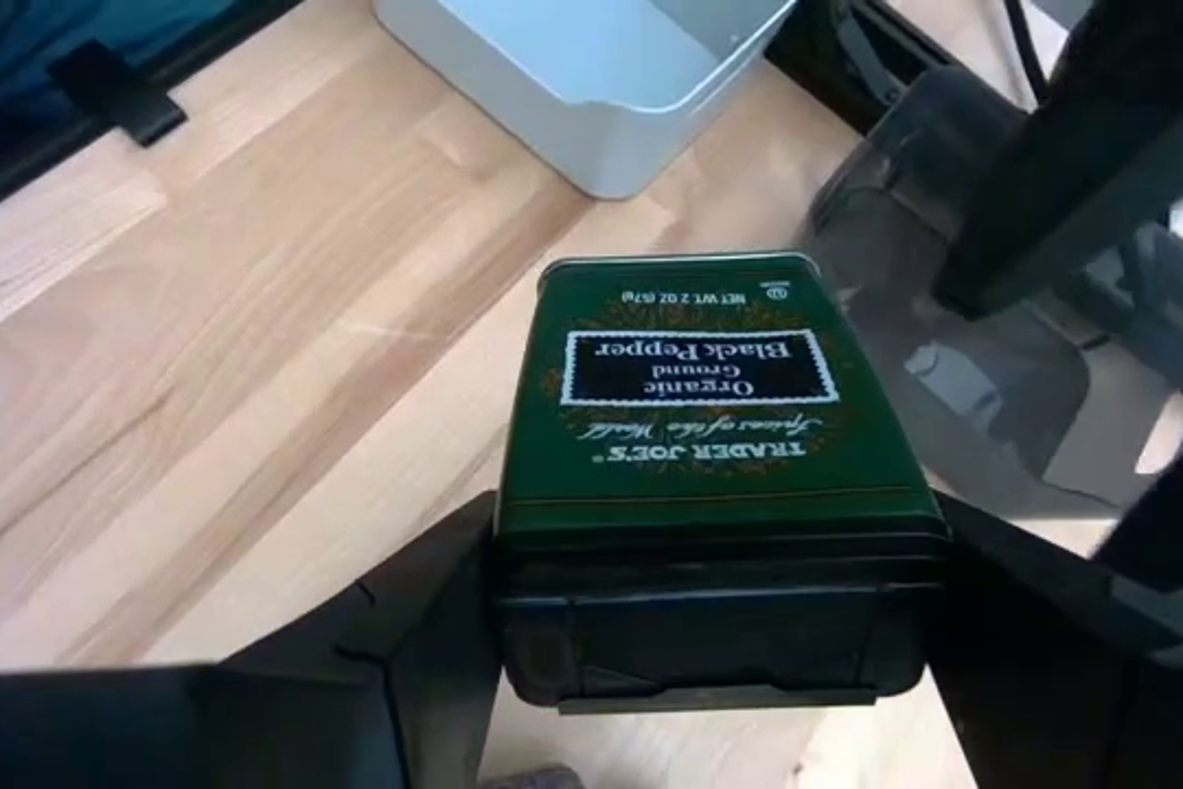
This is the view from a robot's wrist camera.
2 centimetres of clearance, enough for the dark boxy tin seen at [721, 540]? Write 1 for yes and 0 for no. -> 0
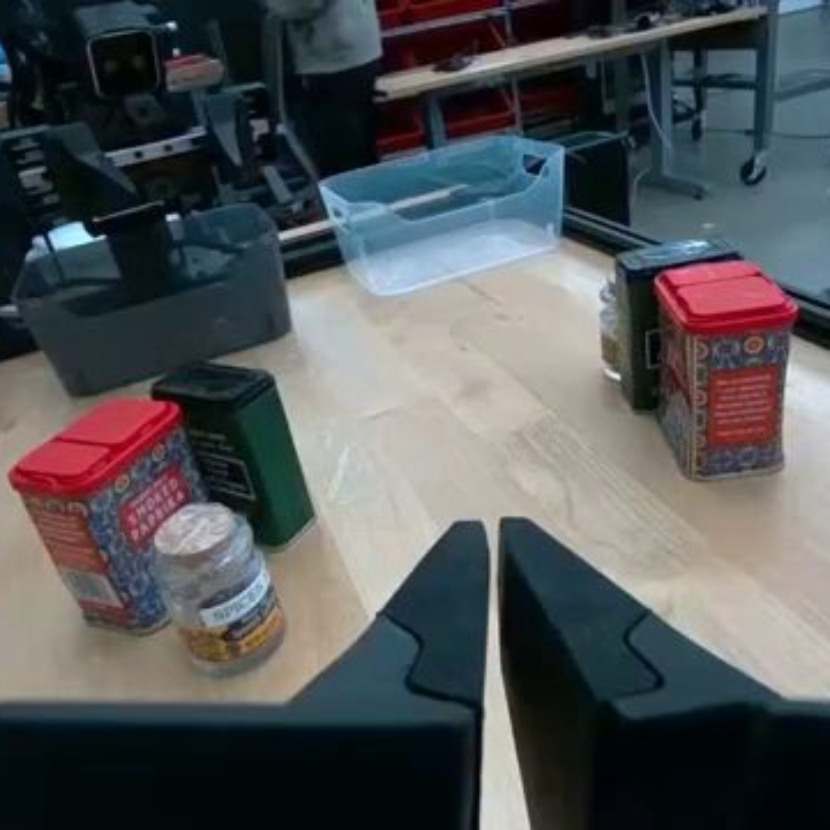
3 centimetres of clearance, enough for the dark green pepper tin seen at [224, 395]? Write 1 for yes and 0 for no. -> 0
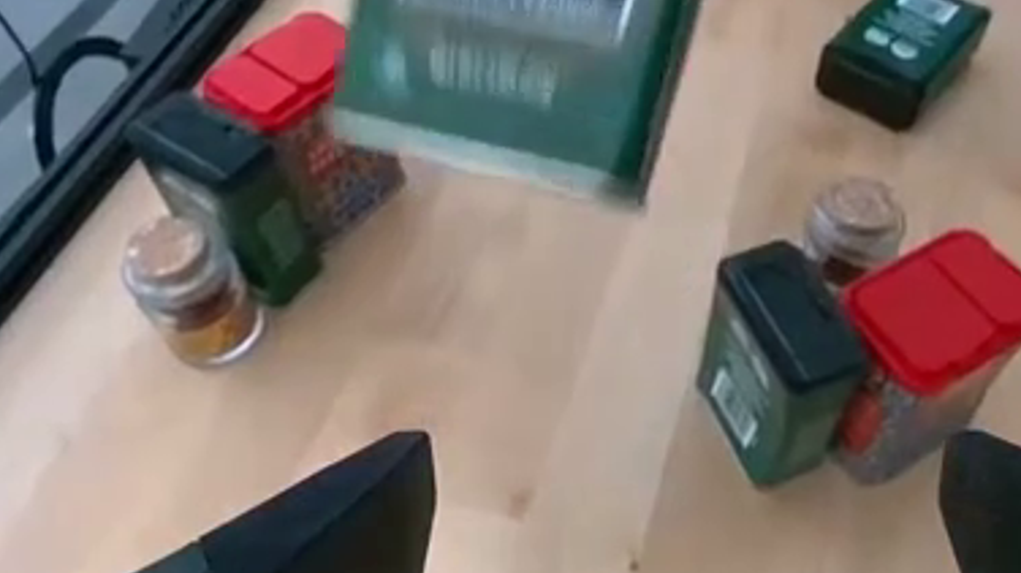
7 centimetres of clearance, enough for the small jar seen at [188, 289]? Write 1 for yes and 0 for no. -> 1
